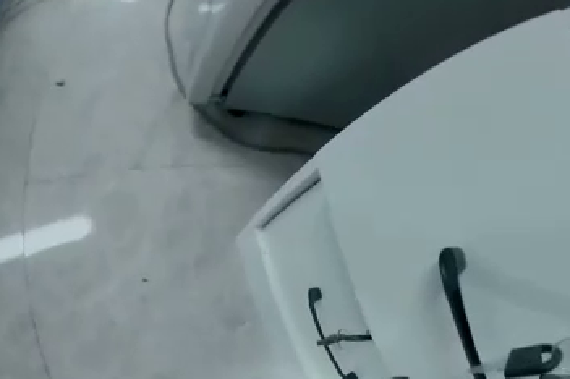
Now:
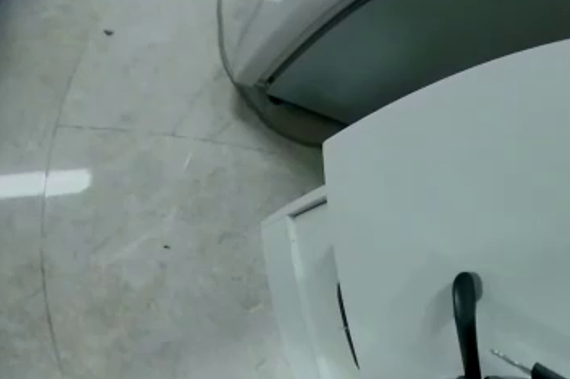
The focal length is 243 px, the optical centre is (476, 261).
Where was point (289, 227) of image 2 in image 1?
[258, 239]
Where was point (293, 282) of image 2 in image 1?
[272, 295]
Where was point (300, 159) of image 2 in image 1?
[267, 167]
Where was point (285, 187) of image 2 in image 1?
[255, 198]
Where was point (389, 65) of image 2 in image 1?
[341, 51]
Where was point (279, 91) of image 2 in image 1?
[236, 102]
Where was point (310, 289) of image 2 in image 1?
[287, 300]
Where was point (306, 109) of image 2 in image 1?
[267, 114]
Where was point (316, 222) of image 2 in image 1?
[285, 229]
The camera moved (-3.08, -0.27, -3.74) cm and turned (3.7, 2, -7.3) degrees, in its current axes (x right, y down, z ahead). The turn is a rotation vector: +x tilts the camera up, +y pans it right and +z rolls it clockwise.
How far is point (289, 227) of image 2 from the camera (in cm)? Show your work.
Same point in image 1: (258, 239)
Lens distortion: too large to triangulate
Depth by eye ≈ 28.8 cm
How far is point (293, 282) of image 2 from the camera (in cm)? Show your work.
Same point in image 1: (272, 295)
Lens distortion: too large to triangulate
Depth by eye ≈ 29.4 cm
